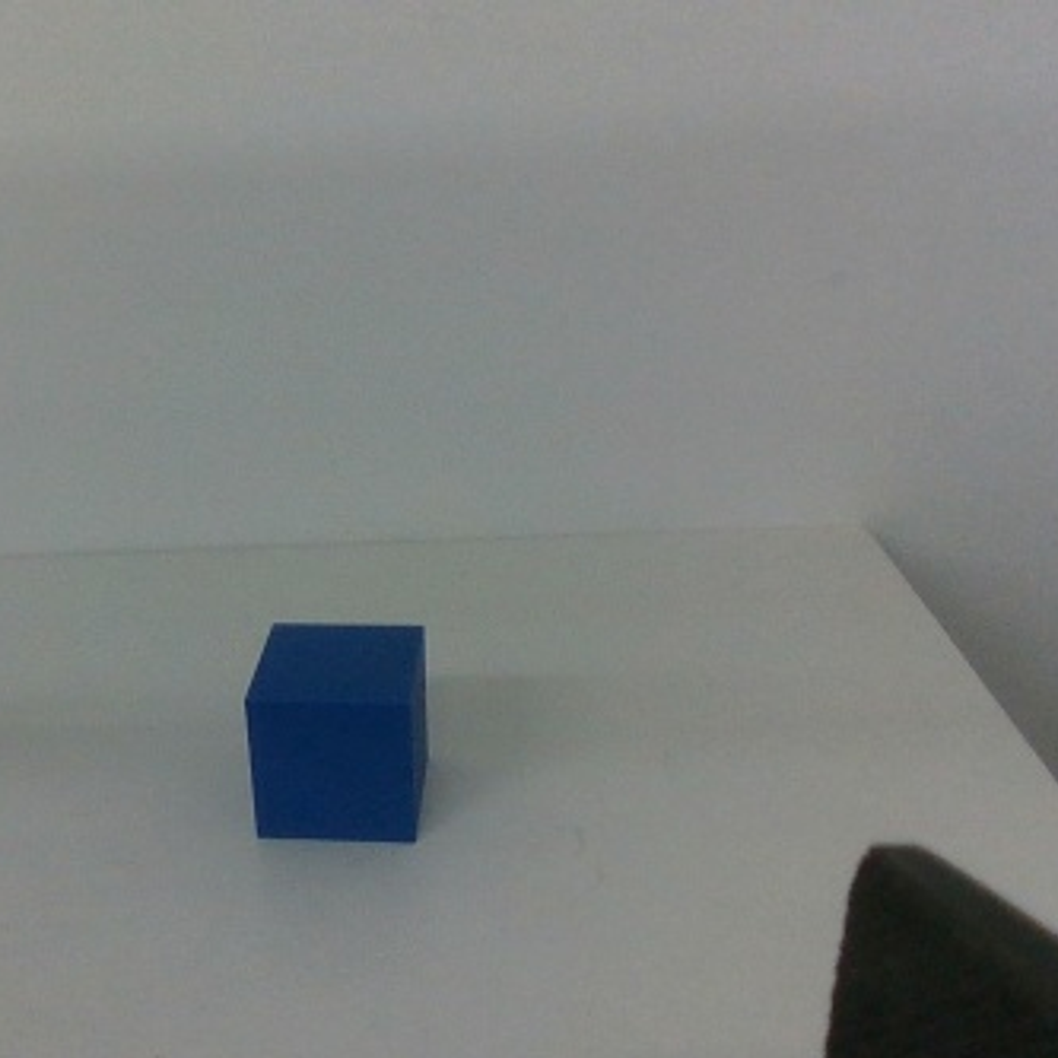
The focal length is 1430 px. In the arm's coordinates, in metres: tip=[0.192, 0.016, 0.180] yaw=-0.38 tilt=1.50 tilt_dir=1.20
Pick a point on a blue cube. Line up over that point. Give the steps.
Blue cube: pixel (338, 729)
Where the gripper would land: below the picture
Offset right in the picture: about -0.008 m
Offset up in the picture: about 0.273 m
Picture right, in the arm's axes = (cos(yaw), sin(yaw)) = (cos(-0.38), sin(-0.38)) = (0.929, -0.371)
Picture up, in the arm's axes = (-sin(yaw), cos(yaw)) = (0.371, 0.929)
Move = offset right * picture right + offset up * picture up = -0.008 * (0.929, -0.371) + 0.273 * (0.371, 0.929) = (0.094, 0.257) m
New position = tip + move = (0.192, 0.016) + (0.094, 0.257) = (0.286, 0.273) m
Distance to move = sqrt(0.094^2 + 0.257^2) = 0.274 m
Lined up to begin with (within 0.02 m)? 0.274 >= 0.02, so no
